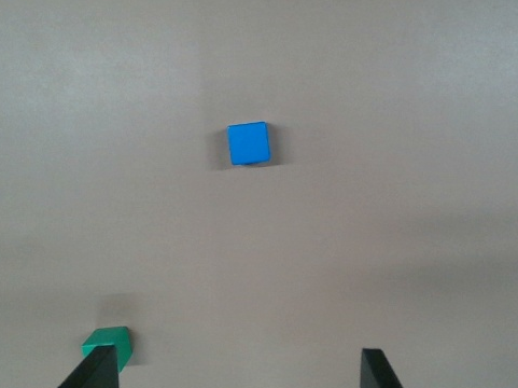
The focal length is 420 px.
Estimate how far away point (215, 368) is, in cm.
64.3
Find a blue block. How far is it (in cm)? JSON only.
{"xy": [248, 138], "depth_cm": 52.2}
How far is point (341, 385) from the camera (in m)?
0.646
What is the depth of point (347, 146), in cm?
57.0
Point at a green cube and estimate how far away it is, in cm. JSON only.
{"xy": [115, 335], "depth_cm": 61.3}
